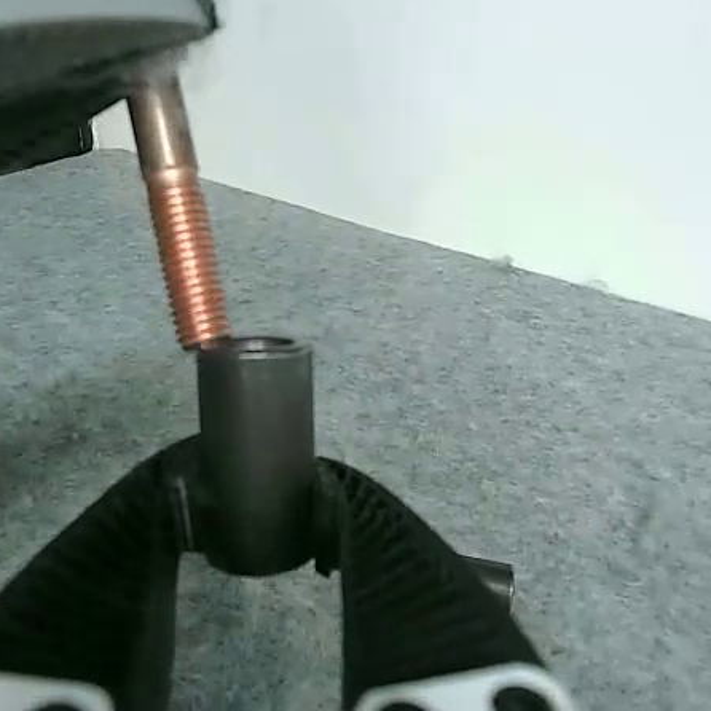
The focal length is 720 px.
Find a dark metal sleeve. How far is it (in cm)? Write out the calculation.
Position in the image: (257, 472)
Opposite edges: (255, 338), (258, 574)
Size in pixels = sqrt((258 - 255)^2 + (574 - 338)^2) = 236 px
Actual size: about 3.7 cm
Distance from the camera = focal length * actual size / size in pixels = 720 * 3.7 / 236 = 11.3 cm
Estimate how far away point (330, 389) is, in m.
0.363
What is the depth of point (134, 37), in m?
0.102
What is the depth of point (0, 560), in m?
0.269
